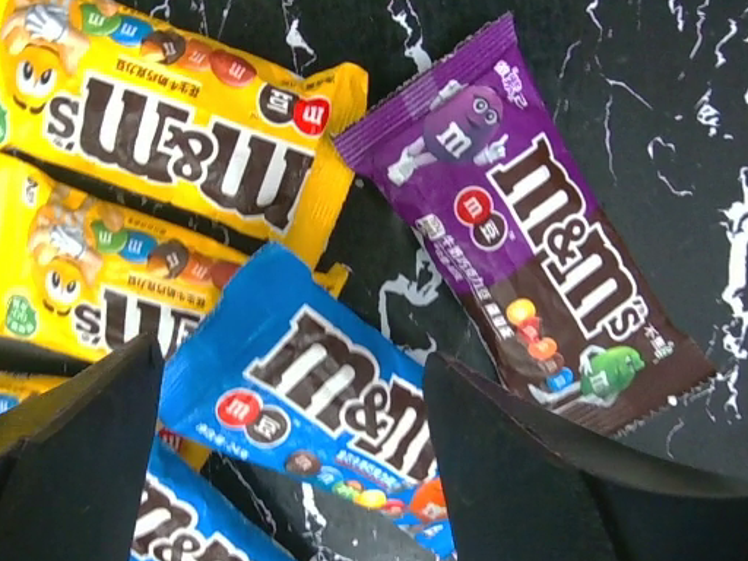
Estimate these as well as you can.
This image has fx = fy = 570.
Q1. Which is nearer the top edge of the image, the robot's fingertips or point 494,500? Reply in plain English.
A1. The robot's fingertips are nearer the top of the image than point 494,500.

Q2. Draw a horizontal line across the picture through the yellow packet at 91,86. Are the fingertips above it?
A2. No.

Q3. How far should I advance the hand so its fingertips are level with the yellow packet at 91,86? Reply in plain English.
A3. Looking down the gripper's axis, the fingertips are behind the yellow packet at 91,86 by 7.4 centimetres.

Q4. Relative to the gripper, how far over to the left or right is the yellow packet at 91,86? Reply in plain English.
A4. The left/right gap between the gripper fingers and the yellow packet at 91,86 measures 5.8 centimetres to the left.

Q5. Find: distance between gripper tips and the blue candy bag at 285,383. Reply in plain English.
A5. The straight-line distance between the gripper tips and the blue candy bag at 285,383 is 1.8 centimetres.

